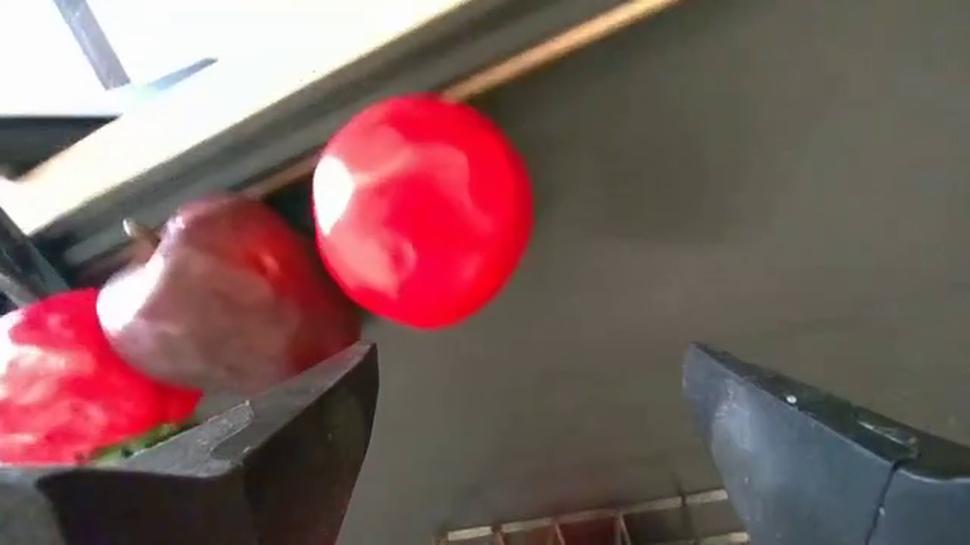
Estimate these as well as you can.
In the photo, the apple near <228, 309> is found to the left of the gripper.
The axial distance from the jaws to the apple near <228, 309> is 0.03 m.
